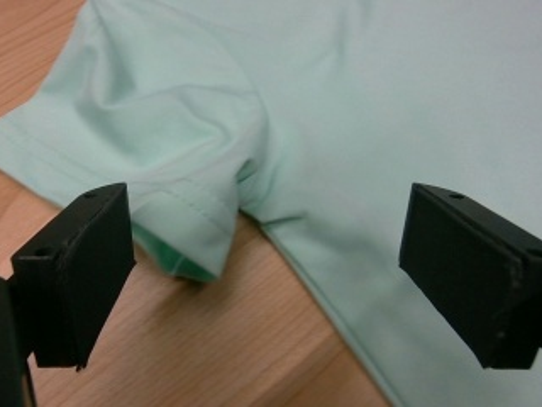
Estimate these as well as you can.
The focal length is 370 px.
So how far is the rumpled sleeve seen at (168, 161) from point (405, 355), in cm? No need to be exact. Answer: Approximately 10 centimetres.
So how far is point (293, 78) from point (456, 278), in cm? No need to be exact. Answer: Approximately 11 centimetres.
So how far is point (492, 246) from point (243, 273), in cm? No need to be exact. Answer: Approximately 7 centimetres.
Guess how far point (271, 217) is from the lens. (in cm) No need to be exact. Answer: I'd estimate 13 centimetres.
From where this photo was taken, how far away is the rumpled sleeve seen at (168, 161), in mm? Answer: I'd estimate 125 millimetres.
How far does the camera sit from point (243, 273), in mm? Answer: 120 millimetres, roughly.
